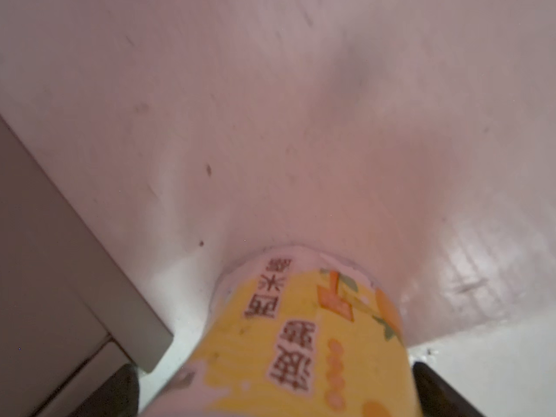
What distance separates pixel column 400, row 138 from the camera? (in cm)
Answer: Pixel column 400, row 138 sits about 8.2 centimeters away.
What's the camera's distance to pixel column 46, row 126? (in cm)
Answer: Its depth is about 10.5 centimeters.
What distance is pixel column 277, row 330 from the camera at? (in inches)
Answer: Roughly 2.6 inches.
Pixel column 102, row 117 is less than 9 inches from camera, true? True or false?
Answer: True
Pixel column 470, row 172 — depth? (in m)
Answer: The depth is 0.081 meters.
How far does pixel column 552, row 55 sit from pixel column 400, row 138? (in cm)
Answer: Roughly 3.5 centimeters.
